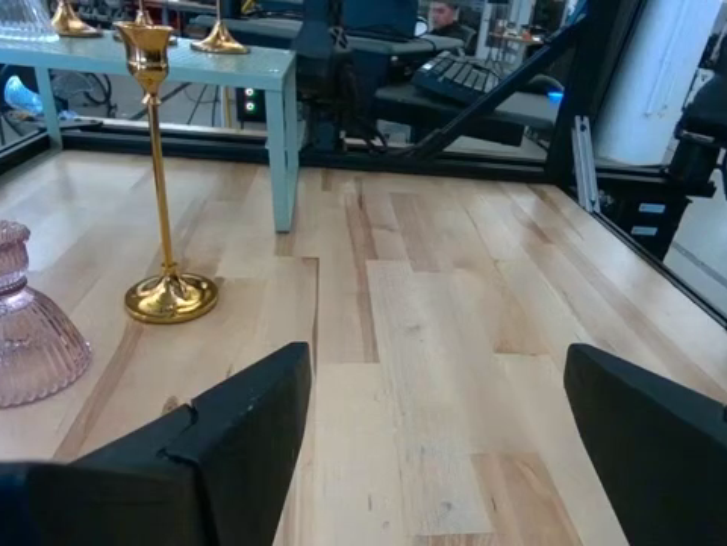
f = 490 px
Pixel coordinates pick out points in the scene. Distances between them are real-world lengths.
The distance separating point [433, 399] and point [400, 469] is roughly 5.5 cm.
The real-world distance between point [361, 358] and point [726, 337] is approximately 31.6 cm.
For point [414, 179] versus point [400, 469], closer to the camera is point [400, 469].
